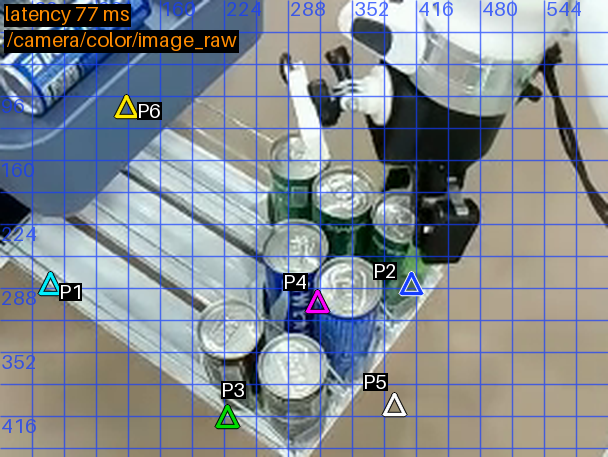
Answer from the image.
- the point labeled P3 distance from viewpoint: 28.2 inches
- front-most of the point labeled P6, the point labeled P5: the point labeled P6
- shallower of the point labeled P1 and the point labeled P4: the point labeled P4
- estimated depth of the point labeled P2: 28.1 inches
